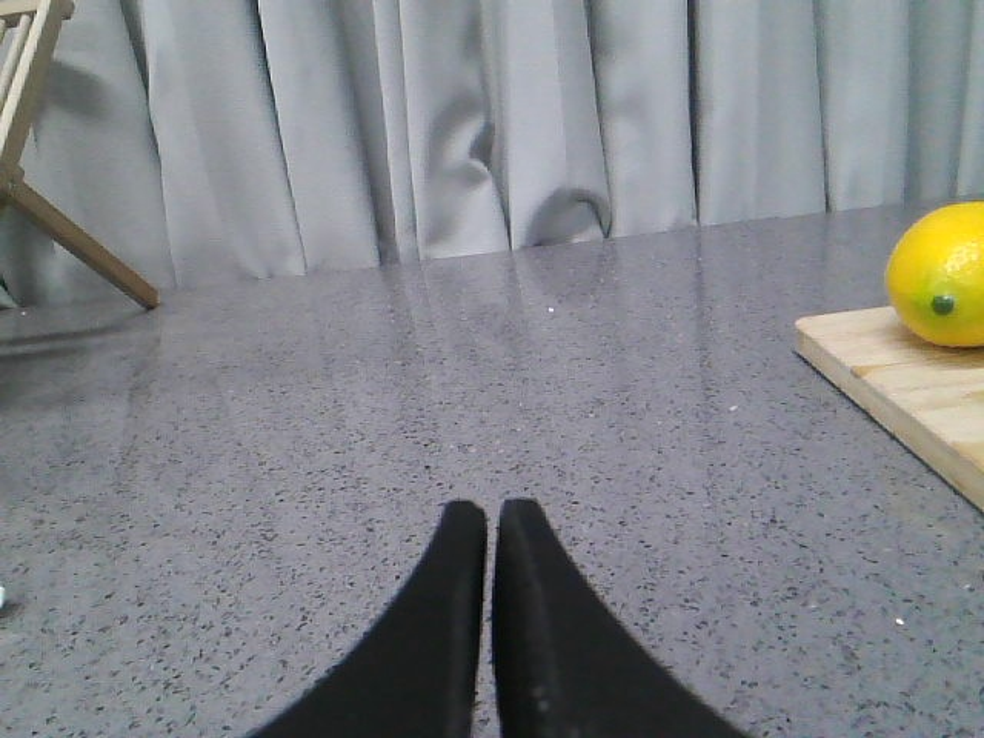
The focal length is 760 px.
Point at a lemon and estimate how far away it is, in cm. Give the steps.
Pixel: (941, 275)
Edges: (934, 211), (934, 343)
Span in pixels = 343 − 211 = 132 px
Physical span ≈ 6.1 cm
Depth = focal length × physical span / span in pixels = 760 × 6.1 / 132 = 35.1 cm
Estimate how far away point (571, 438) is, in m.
0.35
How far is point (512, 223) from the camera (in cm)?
72.7
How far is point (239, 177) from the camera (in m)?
0.70
